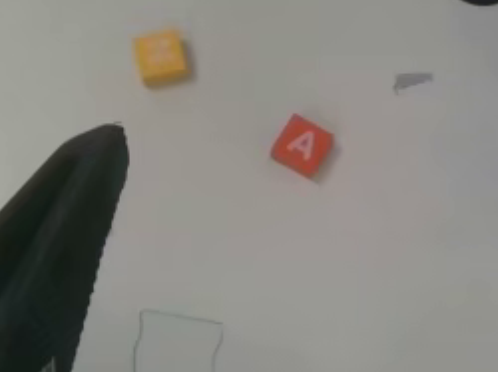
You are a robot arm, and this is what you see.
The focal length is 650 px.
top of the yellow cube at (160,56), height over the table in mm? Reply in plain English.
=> The top of the yellow cube at (160,56) is 17 mm above the table.
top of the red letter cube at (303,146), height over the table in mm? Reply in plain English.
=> The top of the red letter cube at (303,146) is 16 mm above the table.
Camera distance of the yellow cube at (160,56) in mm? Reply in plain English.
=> In camera coordinates, the yellow cube at (160,56) has a depth of 414 mm.
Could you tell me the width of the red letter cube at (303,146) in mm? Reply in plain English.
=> The estimated width of the red letter cube at (303,146) is 31 mm.
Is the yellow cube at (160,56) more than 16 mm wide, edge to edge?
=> Yes.
